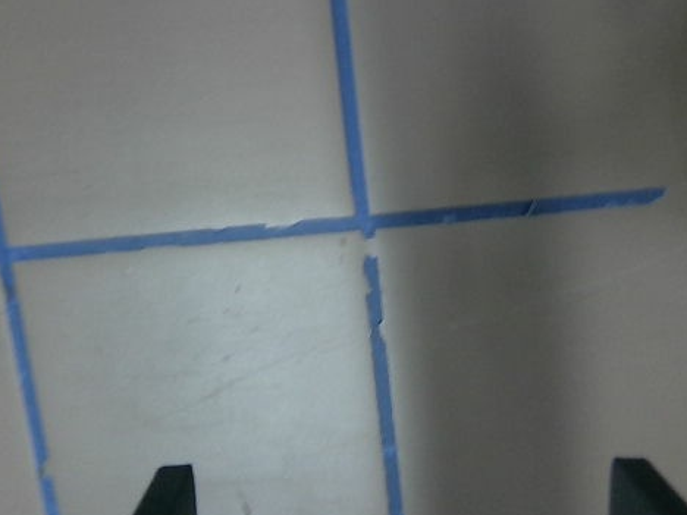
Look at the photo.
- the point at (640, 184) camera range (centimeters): 43.8
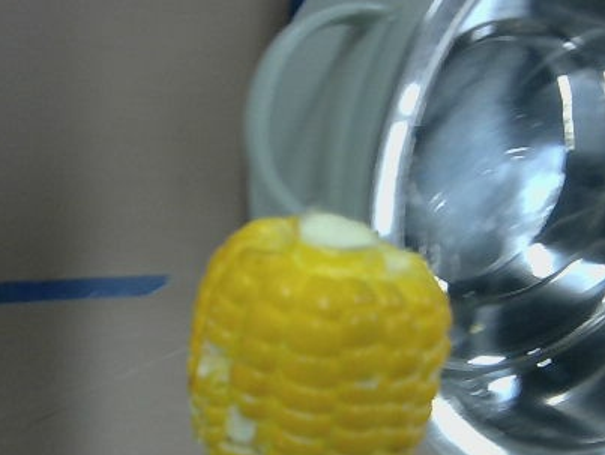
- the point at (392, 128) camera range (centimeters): 21.8
